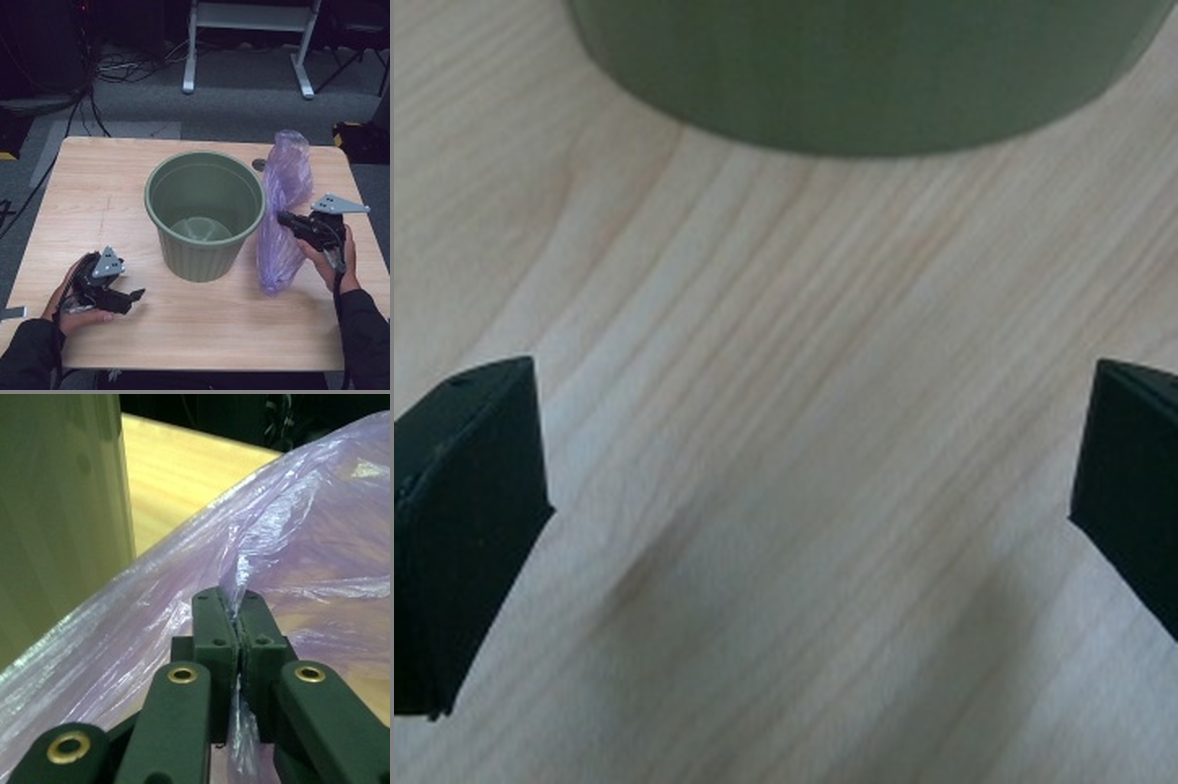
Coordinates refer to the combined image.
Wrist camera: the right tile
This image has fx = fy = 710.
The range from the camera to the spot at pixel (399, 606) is 6.4 centimetres.
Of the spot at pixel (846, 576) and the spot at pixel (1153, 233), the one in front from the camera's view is the spot at pixel (846, 576).
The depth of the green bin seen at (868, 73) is 14.1 centimetres.
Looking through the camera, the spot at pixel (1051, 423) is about 13.0 centimetres away.
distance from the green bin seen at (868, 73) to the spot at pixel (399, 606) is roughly 12.5 centimetres
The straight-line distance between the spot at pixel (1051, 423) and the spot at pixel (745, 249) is 6.9 centimetres.
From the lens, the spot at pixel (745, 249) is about 14.8 centimetres away.
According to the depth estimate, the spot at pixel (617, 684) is 10.9 centimetres from the camera.
